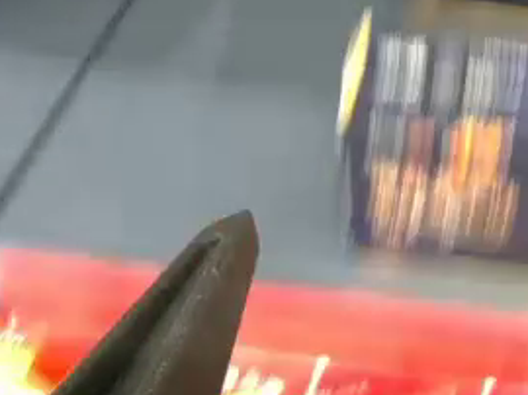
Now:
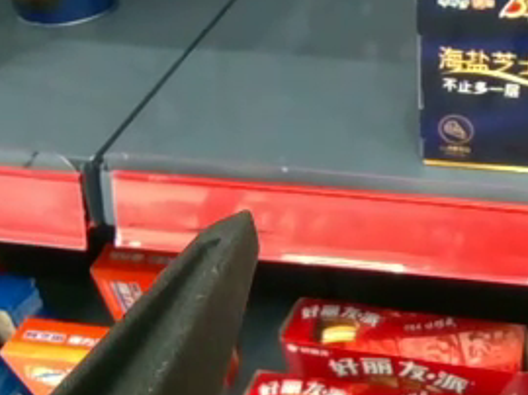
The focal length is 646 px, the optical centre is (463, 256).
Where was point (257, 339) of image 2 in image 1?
hidden
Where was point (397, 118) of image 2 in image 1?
[327, 189]
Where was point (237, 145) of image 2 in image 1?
[143, 227]
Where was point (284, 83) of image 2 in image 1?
[198, 126]
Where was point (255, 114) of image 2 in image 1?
[163, 176]
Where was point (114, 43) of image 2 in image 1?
out of view
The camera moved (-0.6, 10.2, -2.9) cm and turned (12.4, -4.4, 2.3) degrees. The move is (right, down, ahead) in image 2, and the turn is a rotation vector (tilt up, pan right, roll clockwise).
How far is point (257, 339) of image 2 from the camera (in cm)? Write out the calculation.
Same point in image 1: hidden, so can't triangulate
Estimated depth: about 66.2 cm
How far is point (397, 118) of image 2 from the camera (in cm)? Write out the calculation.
Same point in image 1: (327, 189)
Lens distortion: small
Corrected for the turn = (327, 189) rotated by (-12.4, 4.4, -2.3) degrees = (378, 334)
Disparity in y = 334 - 118 = 216 px
Pixels from centre = 334 - 256 = 78 px
Depth = (focal length * move down - pixels from centre * move ahead) / disparity = (646 * 10.2 - 78 * (-2.9)) / 216 = (6589.2 - (-226.2)) / 216 = 6815.4 / 216 = 31.6 cm
